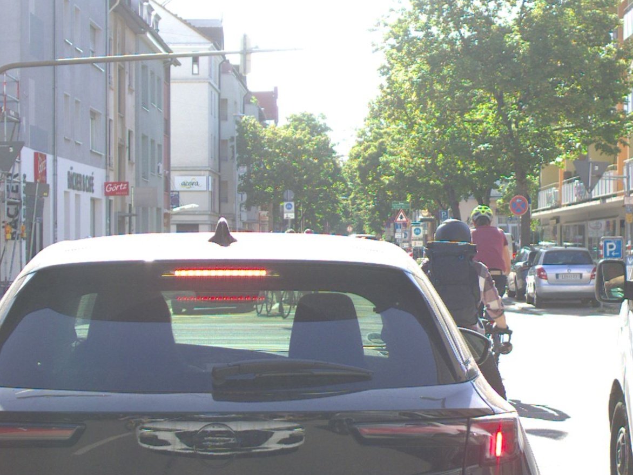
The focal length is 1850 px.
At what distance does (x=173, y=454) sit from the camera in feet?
14.7

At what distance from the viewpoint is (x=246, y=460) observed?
4.53m

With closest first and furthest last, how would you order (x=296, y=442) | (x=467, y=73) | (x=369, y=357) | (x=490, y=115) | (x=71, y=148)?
(x=296, y=442) < (x=369, y=357) < (x=71, y=148) < (x=467, y=73) < (x=490, y=115)

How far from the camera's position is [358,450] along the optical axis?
454 cm

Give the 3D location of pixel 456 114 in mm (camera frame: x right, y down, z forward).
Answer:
(4432, -3883, 58768)

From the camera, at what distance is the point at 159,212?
253 ft

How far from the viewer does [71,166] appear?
171 feet

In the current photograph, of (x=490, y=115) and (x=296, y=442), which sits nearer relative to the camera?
(x=296, y=442)

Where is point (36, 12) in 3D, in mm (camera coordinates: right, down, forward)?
(-7092, -5665, 47095)

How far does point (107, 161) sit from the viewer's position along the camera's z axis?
196 ft

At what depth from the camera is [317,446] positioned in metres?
4.55

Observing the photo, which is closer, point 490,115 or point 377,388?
point 377,388

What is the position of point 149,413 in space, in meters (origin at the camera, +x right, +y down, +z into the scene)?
(-0.42, 0.44, 4.62)

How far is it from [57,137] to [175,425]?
45.9 meters

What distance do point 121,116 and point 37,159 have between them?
16.2 m

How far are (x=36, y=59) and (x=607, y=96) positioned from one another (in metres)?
18.0

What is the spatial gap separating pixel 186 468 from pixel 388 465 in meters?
0.49

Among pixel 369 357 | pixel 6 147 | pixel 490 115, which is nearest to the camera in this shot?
pixel 369 357

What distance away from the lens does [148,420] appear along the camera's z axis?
454cm

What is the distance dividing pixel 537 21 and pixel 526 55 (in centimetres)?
389

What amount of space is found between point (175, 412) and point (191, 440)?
13cm

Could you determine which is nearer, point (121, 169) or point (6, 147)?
point (6, 147)

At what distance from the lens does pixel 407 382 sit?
4.77 meters
